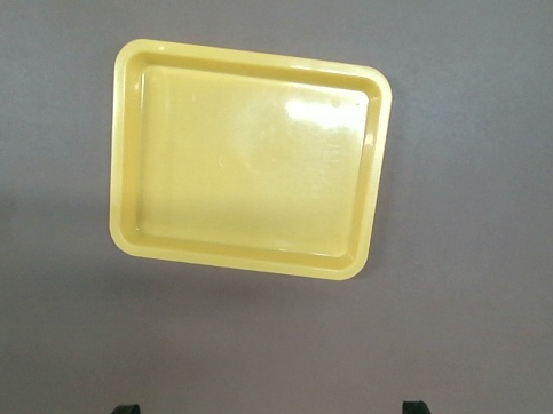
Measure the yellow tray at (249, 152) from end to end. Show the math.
Real size: about 32.9 cm
Endpoints: (112, 144), (379, 176)
Apparent size = sqrt((379 - 112)^2 + (176 - 144)^2) = 269 px
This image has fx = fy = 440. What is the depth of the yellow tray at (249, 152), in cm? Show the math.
Depth = focal length * real size / apparent size = 440 * 32.9 / 269 = 53.8 cm
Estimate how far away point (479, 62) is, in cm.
53.2
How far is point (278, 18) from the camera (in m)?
0.528
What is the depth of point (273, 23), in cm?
52.9
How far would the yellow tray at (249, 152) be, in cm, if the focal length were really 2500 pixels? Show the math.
Depth = focal length * real size / apparent size = 2500 * 32.9 / 269 = 305.8 cm
